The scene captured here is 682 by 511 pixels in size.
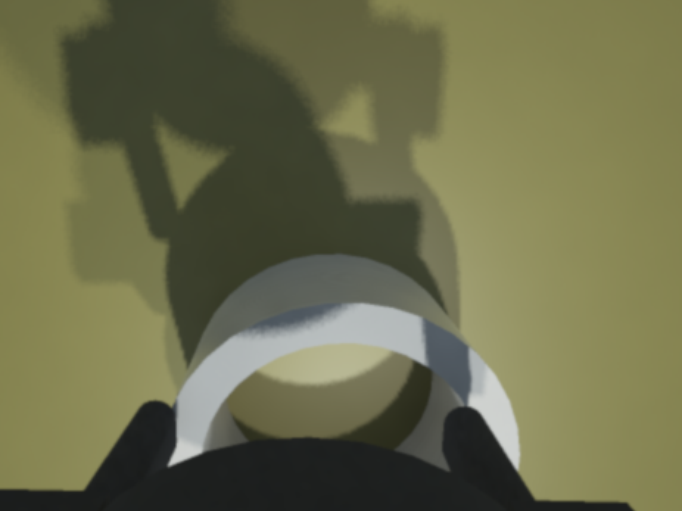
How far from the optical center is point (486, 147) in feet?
0.545

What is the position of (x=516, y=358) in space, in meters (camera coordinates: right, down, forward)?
(0.063, 0.038, 0.187)

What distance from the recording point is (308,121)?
15.8cm

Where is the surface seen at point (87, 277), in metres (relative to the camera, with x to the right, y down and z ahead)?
(-0.086, 0.008, 0.164)

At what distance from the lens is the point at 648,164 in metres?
0.173

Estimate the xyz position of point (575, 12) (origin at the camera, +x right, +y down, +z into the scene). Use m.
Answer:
(0.071, -0.074, 0.158)

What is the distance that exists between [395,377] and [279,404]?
4.4 centimetres

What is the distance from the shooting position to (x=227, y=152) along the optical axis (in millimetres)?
158

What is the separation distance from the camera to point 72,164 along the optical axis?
154mm

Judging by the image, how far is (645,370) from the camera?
0.632ft

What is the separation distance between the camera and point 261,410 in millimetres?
183

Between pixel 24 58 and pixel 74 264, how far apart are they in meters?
0.066

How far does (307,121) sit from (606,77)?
0.096 meters

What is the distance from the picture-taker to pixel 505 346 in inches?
7.29

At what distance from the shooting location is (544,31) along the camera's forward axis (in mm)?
159
